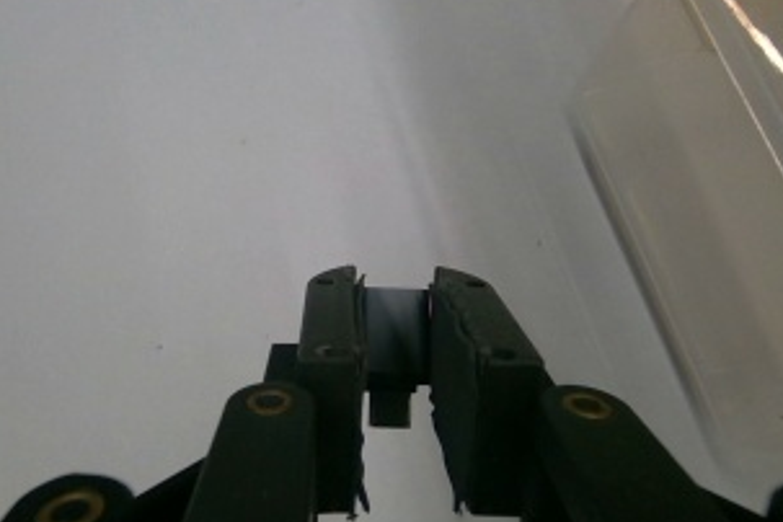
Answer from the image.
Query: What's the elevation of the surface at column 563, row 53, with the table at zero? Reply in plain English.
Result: Measured up from the table, the surface at column 563, row 53 is at 0.0 in.
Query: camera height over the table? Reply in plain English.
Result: The camera is 6.9 in above the table.
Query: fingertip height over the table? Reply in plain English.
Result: The tool tip's height over the table is 2.6 in.
